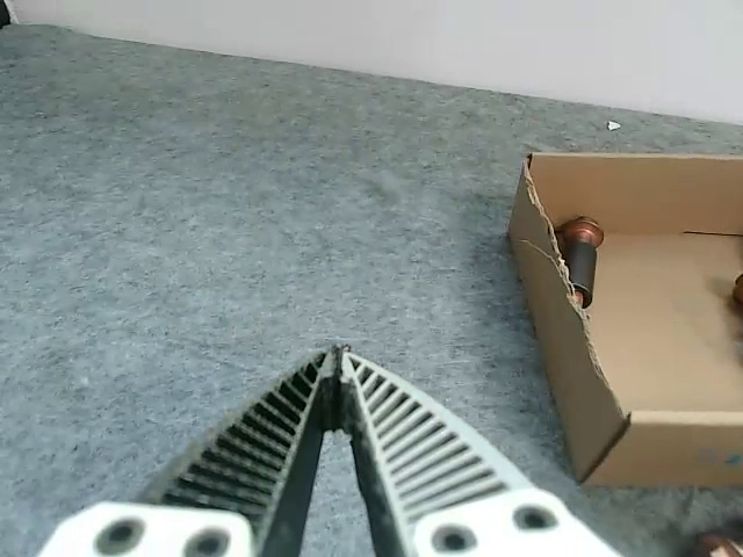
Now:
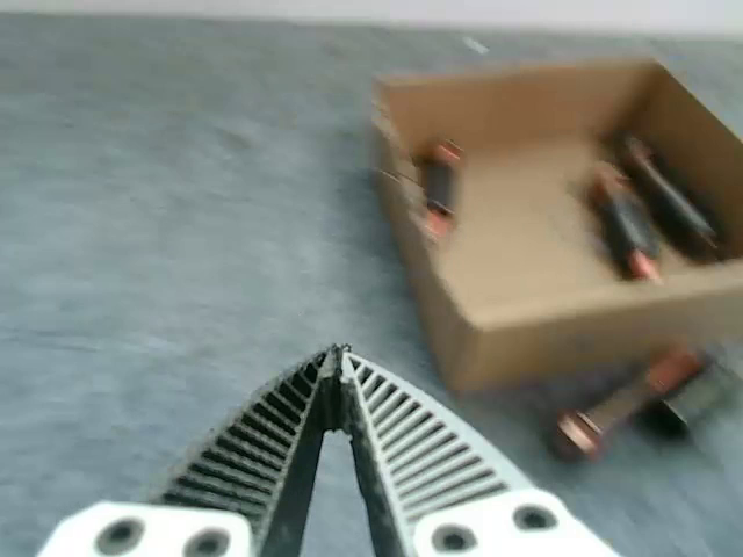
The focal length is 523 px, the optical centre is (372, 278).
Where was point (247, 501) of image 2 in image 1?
on the gripper
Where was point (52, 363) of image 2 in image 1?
[196, 374]
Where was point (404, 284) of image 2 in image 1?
[533, 357]
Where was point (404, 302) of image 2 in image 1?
[532, 375]
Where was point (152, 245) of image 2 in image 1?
[293, 277]
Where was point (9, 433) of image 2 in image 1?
[152, 434]
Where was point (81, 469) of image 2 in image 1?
hidden
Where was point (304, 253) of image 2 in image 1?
[434, 308]
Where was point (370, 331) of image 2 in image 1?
[496, 398]
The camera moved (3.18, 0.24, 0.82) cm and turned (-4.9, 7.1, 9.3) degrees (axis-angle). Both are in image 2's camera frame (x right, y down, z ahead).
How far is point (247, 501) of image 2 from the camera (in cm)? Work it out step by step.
Match in image 1: it moves with the camera, so can't triangulate
Estimated depth: about 8.3 cm
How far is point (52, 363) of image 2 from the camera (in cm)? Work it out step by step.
Match in image 1: (196, 374)
Lens distortion: small
Without the rotation = (196, 374) rotated by (4.9, -7.1, -9.3) degrees = (139, 365)
Disparity in x = 139 - 52 = 87 px
Pixels from centre = 139 - 372 = -233 px
Depth = (focal length * move right - pixels from centre * move ahead) / disparity = (523 * 3.18 - (-233) * 0.82) / 87 = (1663.14 - (-191.06)) / 87 = 1854.2 / 87 = 21.3 cm
